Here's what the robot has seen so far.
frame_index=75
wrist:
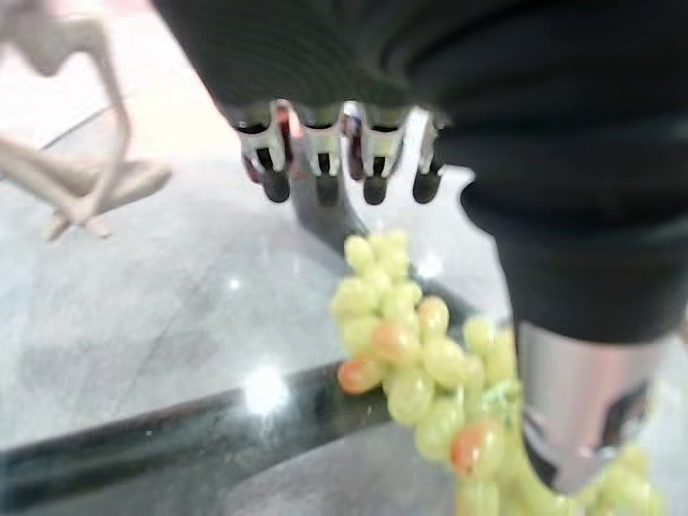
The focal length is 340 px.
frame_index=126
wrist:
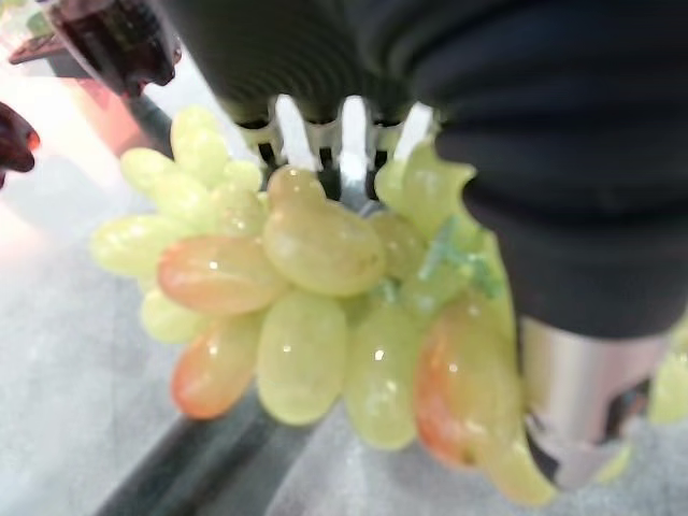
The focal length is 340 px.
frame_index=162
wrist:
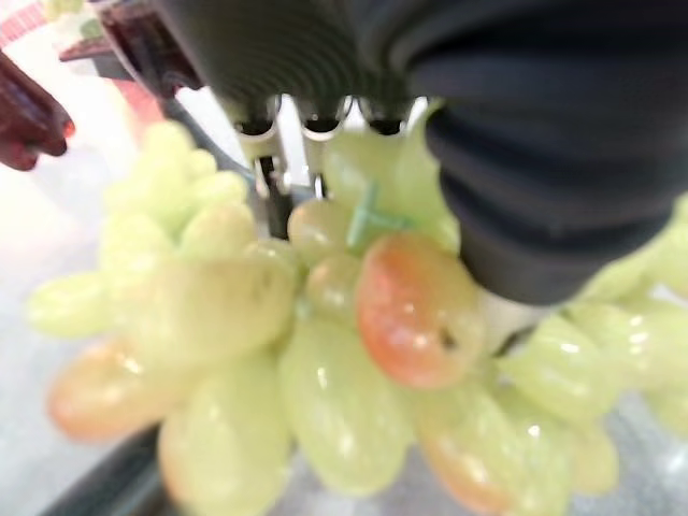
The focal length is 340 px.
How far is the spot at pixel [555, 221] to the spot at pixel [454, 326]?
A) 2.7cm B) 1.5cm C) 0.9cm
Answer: A
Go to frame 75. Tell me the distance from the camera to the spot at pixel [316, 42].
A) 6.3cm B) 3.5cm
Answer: A
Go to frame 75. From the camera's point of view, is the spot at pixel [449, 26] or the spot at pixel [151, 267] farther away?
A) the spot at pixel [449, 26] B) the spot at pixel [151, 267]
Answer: B
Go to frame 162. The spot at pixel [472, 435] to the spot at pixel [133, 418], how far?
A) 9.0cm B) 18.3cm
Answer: A
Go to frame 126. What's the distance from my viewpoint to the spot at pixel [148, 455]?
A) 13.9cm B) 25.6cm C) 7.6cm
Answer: A
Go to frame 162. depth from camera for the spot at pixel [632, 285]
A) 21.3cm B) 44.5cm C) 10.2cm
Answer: C
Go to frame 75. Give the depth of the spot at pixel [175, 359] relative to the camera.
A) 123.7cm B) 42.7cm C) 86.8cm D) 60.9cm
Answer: D
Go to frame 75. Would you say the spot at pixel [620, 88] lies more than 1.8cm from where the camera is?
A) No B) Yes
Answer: B
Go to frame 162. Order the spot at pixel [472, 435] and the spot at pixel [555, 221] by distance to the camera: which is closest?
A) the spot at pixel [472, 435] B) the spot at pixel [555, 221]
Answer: B
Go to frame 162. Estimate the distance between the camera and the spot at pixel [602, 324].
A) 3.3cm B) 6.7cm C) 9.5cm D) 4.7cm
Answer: C
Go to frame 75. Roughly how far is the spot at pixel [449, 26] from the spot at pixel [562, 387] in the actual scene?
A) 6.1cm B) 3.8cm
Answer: A
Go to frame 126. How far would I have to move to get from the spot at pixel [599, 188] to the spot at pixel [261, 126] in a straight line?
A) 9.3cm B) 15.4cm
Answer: A
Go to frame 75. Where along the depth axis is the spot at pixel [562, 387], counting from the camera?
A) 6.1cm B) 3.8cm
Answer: A
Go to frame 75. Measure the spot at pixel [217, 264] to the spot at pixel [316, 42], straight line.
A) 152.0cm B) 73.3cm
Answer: B
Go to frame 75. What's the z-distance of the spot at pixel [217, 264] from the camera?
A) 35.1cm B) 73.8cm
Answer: B
